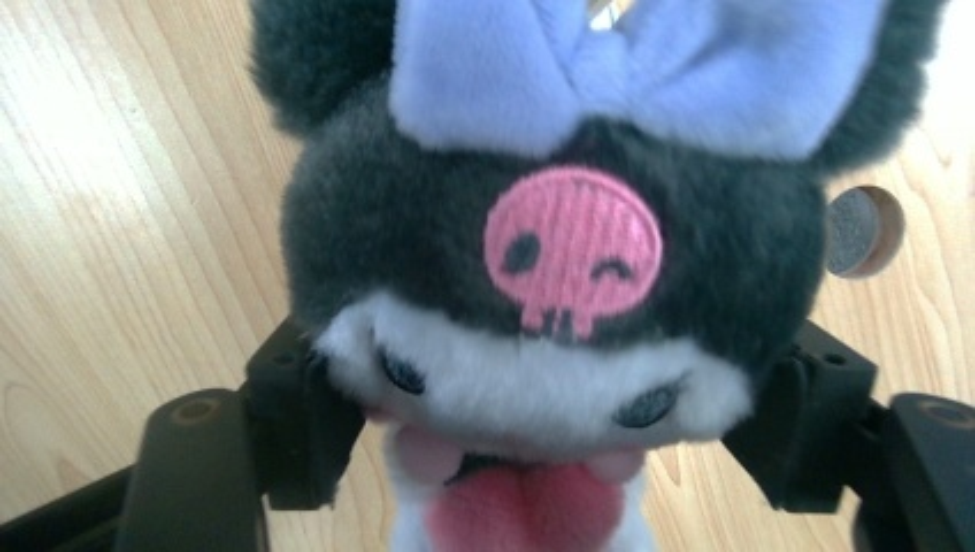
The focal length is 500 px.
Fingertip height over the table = 13.1 centimeters
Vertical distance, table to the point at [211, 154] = 0.0 centimeters
